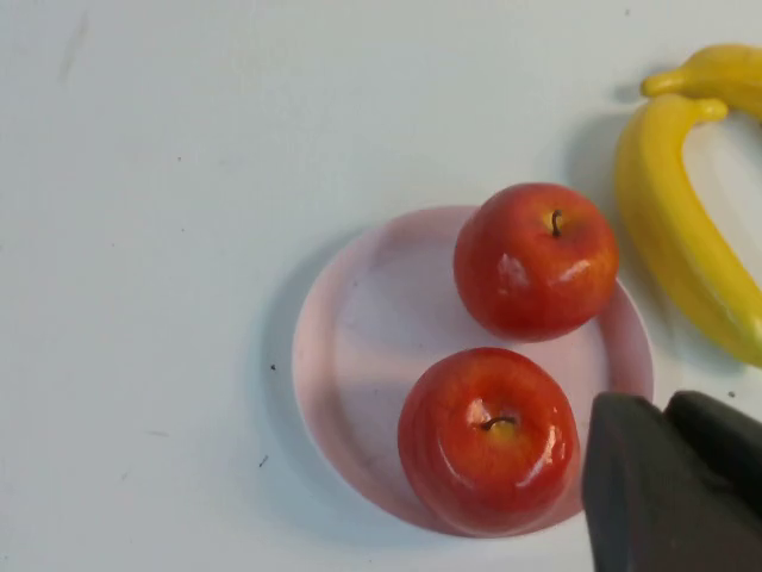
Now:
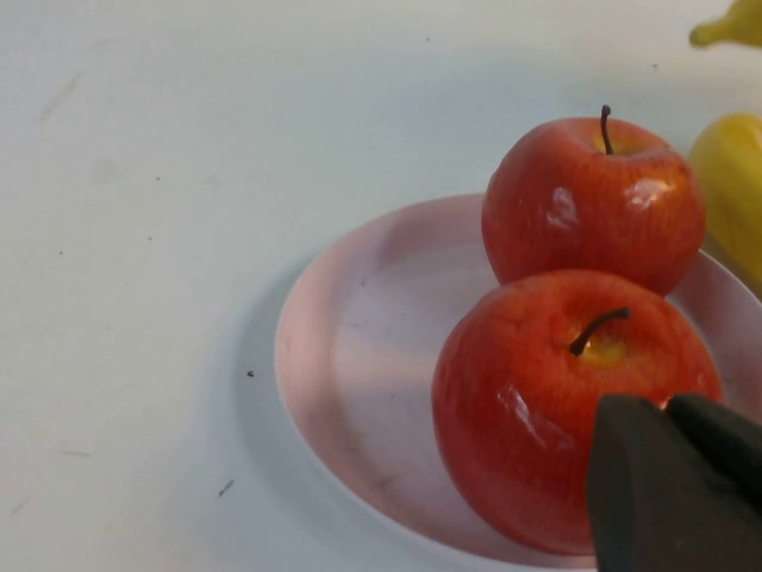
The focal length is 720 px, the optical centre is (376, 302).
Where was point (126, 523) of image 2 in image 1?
[200, 486]
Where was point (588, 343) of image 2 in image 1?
[494, 424]
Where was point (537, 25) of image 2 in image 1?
out of view
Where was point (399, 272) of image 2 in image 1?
[384, 274]
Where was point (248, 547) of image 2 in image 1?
[279, 505]
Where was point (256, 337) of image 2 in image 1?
[276, 335]
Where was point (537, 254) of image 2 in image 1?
[480, 306]
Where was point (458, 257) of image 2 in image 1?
[431, 258]
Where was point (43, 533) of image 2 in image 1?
[147, 493]
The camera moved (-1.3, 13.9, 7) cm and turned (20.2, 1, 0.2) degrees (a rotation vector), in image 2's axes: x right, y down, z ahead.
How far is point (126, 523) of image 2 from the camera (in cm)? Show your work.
Match in image 1: (200, 486)
Lens distortion: small
Corrected for the turn = (200, 486) rotated by (-20.2, -1, -0.2) degrees = (155, 800)
Shift in y = 800 − 523 = 277 px
Pixels from centre = 800 − 302 = 498 px
Depth = (focal length × move down − pixels from centre × move ahead) / shift = (720 × 13.9 − 498 × 7) / 277 = (10008 − 3486) / 277 = 6522 / 277 = 23.5 cm
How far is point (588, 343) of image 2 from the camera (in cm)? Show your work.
Match in image 1: (494, 424)
Lens distortion: small
Corrected for the turn = (494, 424) rotated by (-20.2, -1, -0.2) degrees = (497, 713)
Shift in y = 713 − 343 = 370 px
Pixels from centre = 713 − 302 = 411 px
Depth = (focal length × move down − pixels from centre × move ahead) / shift = (720 × 13.9 − 411 × 7) / 370 = (10008 − 2877) / 370 = 7131 / 370 = 19.3 cm
